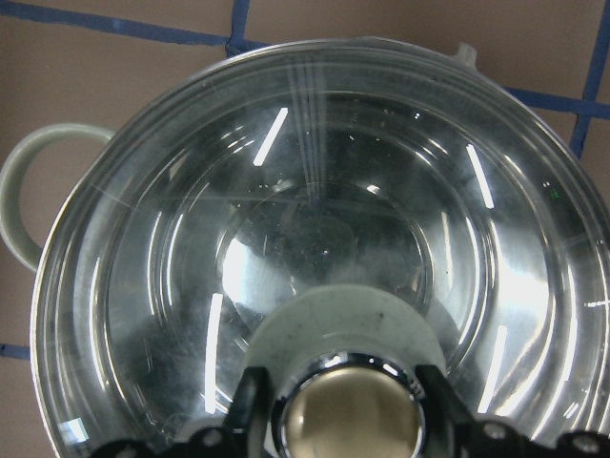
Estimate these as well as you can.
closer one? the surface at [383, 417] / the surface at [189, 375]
The surface at [383, 417].
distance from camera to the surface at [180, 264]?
Roughly 23.9 cm.
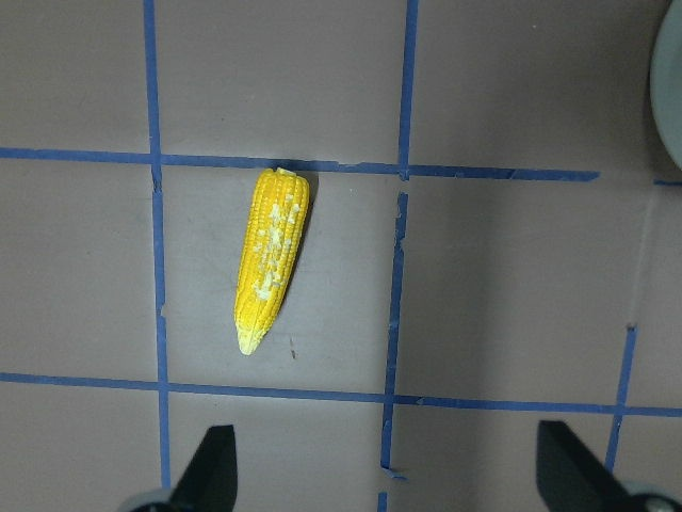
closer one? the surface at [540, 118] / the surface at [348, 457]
The surface at [540, 118].
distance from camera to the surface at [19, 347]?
Roughly 52.4 cm.
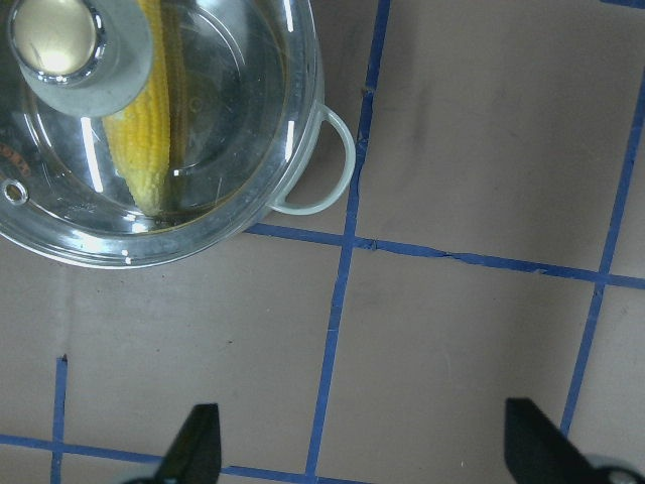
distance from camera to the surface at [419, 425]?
Roughly 44.8 cm.
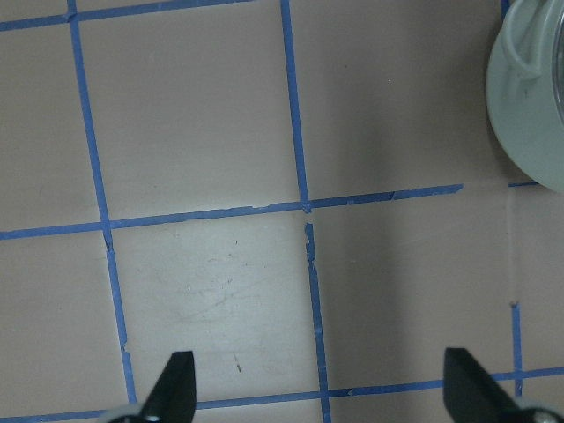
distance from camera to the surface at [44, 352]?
Roughly 50.9 cm.
